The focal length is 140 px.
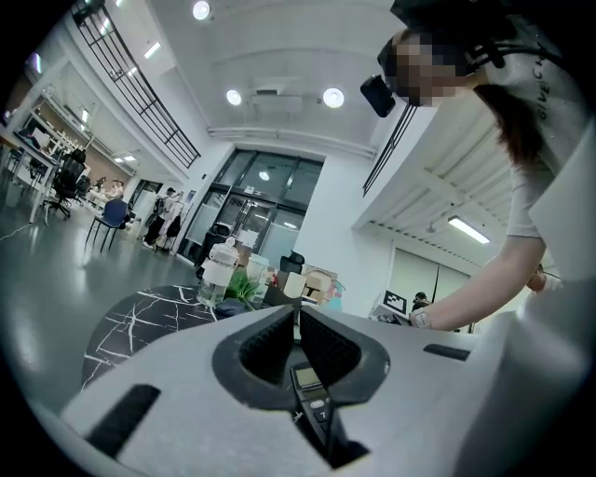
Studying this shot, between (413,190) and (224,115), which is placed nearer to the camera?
(413,190)

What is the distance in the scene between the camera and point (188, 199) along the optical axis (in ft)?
11.909

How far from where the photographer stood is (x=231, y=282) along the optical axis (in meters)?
0.441

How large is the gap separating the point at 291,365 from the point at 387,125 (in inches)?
168.89

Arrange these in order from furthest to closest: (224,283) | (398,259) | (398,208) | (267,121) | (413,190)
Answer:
(267,121)
(398,259)
(398,208)
(413,190)
(224,283)

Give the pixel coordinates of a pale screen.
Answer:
[306, 376]

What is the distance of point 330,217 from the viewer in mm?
3317

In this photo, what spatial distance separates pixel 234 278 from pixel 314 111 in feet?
14.330

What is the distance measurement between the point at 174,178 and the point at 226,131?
2.382 m

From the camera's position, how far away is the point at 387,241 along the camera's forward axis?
123.36 inches

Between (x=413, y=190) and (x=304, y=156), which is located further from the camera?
(x=304, y=156)

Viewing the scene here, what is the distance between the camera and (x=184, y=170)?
11.520ft

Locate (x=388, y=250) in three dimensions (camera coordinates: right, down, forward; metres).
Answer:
(2.203, 0.306, 3.085)

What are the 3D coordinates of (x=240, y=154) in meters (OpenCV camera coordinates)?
(-2.088, -3.027, 4.452)

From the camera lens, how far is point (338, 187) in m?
3.462

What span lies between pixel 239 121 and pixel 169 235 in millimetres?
4200

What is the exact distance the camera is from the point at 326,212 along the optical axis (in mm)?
3346

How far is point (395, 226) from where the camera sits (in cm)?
301.9
